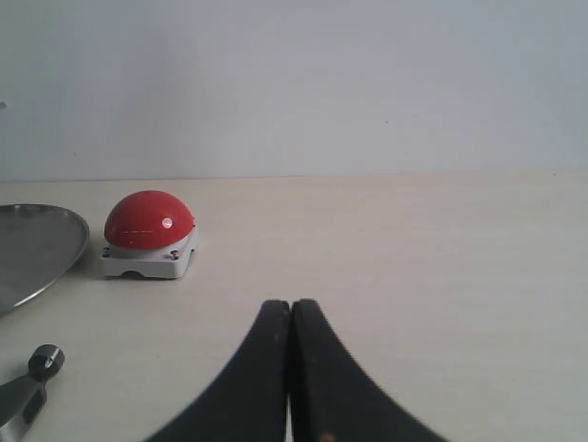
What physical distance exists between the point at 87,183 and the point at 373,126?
0.424 meters

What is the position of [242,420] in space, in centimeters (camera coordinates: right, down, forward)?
(-0.7, 2.8, 6.9)

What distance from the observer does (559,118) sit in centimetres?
63.0

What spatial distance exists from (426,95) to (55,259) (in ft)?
1.613

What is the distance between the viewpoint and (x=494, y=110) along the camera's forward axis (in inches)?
24.70

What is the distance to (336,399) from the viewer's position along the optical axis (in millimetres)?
75

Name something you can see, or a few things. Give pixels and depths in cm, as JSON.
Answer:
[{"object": "red button", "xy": [147, 221], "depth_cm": 47.2}]

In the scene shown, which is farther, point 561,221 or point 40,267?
point 561,221

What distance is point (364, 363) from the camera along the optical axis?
1.233 ft

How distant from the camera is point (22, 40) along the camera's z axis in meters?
0.600

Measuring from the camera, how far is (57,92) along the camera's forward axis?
637mm

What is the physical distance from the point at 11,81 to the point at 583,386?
0.722m

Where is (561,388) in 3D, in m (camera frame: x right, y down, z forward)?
(0.193, 0.121, 0.352)

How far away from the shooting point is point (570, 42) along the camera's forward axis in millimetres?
577

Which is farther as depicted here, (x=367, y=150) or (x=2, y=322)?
(x=367, y=150)

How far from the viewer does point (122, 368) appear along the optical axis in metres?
0.382

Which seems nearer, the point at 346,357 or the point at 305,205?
the point at 346,357

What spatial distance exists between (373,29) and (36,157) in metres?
0.511
